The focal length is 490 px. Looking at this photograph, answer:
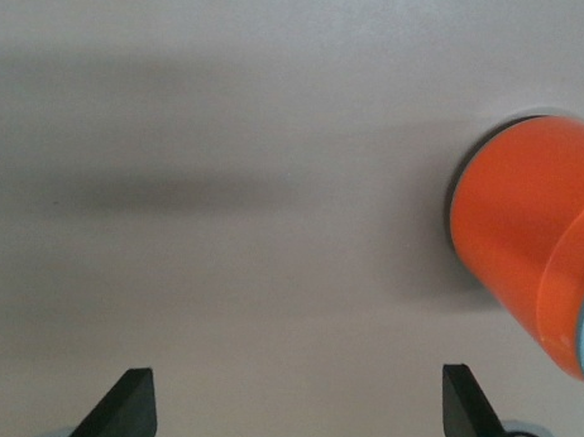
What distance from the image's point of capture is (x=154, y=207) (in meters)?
0.456

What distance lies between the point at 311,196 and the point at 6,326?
0.316 m

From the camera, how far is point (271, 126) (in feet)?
1.428

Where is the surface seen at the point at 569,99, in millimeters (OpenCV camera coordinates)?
(267, -115, 444)

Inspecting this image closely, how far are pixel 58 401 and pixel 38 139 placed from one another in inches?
10.81

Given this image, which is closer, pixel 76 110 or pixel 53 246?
pixel 76 110

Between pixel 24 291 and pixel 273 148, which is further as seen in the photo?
pixel 24 291

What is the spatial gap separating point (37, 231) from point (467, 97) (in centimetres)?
40.9

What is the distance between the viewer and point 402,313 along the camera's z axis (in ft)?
1.711

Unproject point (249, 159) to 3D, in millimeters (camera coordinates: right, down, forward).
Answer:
(-38, -53, 445)

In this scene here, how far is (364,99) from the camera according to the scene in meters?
0.431

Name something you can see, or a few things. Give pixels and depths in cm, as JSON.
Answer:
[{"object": "can", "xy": [582, 258], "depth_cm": 29.5}]

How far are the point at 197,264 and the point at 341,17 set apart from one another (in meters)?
0.263

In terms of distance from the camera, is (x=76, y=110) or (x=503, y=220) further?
(x=76, y=110)

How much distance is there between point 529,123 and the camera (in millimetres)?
428

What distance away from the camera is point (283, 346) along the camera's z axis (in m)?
0.525

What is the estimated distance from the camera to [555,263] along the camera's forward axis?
1.023 ft

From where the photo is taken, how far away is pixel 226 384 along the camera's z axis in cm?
53.8
